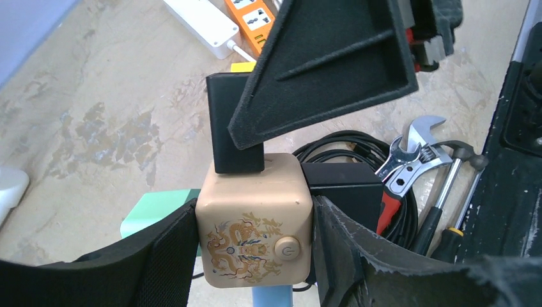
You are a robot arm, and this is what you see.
Q: Could you tell me whether the beige socket cube located at x=254, y=206 would fit into a gap 2 centimeters wide? Return a boolean.
A: False
Q: Given the beige socket cube located at x=254, y=206 and the plug located at x=206, y=22, return the one closer to the camera.
A: The beige socket cube is in front.
